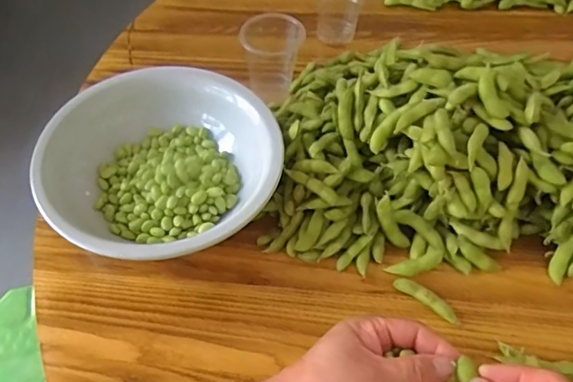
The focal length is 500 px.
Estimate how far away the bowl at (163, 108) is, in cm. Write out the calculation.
Edges: (30, 162), (283, 162)
Actual size ≈ 23.5 cm
Apparent size = 283 - 30 = 253 px
Distance from the camera = focal length * actual size / apparent size = 500 * 23.5 / 253 = 46.4 cm
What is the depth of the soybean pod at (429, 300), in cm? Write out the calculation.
Edges: (395, 279), (457, 319)
Actual size ≈ 6.2 cm
Apparent size = sqrt((457 - 395)^2 + (319 - 279)^2) = 74 px
Distance from the camera = focal length * actual size / apparent size = 500 * 6.2 / 74 = 41.9 cm
